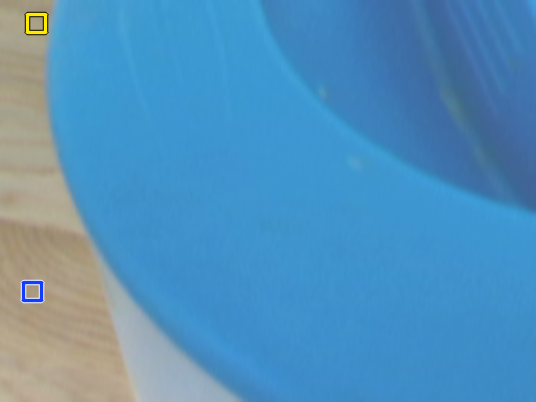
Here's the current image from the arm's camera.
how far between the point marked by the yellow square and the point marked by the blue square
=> about 4.9 inches
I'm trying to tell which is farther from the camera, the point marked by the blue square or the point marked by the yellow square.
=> the point marked by the yellow square
